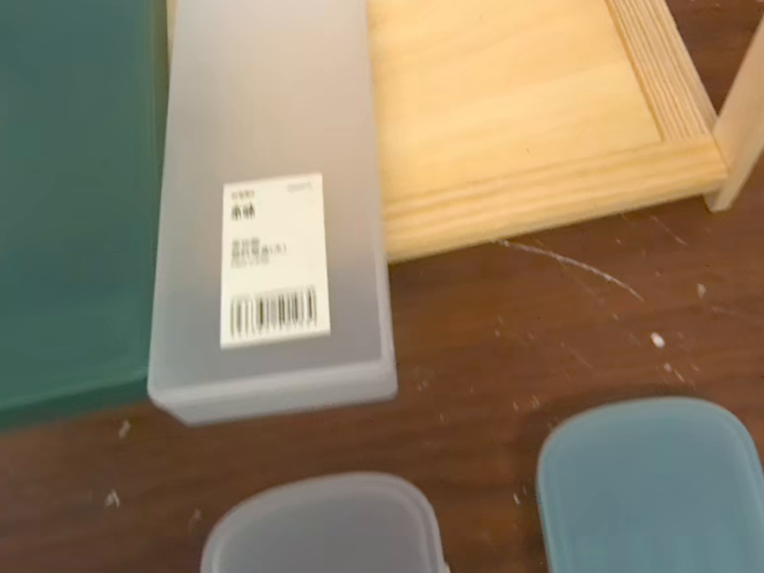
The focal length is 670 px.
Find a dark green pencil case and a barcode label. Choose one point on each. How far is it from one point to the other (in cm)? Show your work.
Dark green pencil case: pixel (38, 165), depth ≈ 22.2 cm
Barcode label: pixel (275, 261), depth ≈ 20.8 cm
Difference across the image ≈ 9.0 cm
Depth difference = 22.2 - 20.8 = 1.4 cm
Distance = sqrt(difference across the image^2 + depth difference^2) = sqrt(9.0^2 + 1.4^2) = 9.1 cm
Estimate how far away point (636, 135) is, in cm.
26.3
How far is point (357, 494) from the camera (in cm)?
21.1
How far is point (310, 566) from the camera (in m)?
0.20
